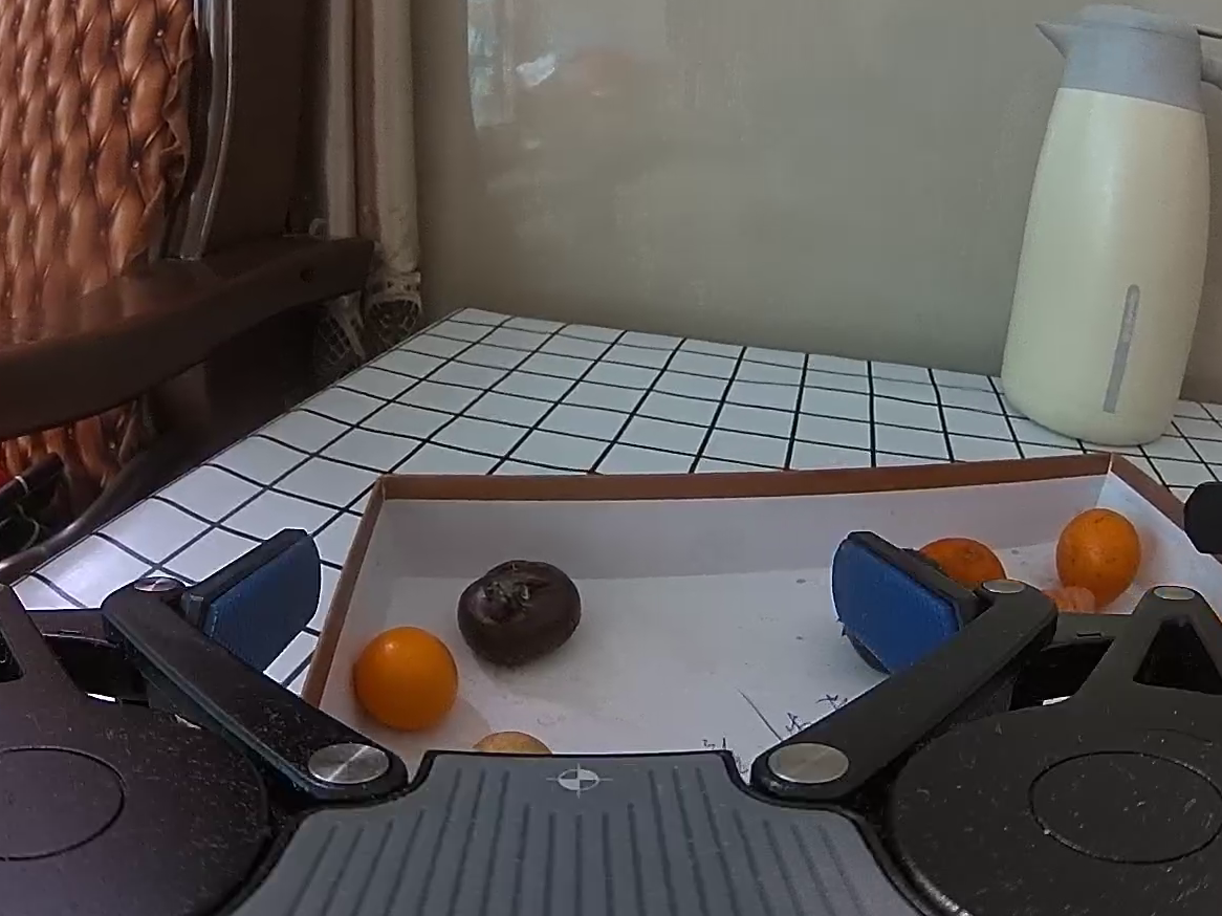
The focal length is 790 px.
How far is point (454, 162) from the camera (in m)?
0.663
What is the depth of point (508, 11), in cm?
60.8
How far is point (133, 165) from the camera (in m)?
0.510
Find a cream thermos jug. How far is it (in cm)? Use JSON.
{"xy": [1117, 213], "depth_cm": 37.9}
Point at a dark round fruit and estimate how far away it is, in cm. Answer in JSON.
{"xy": [518, 611], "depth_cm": 24.9}
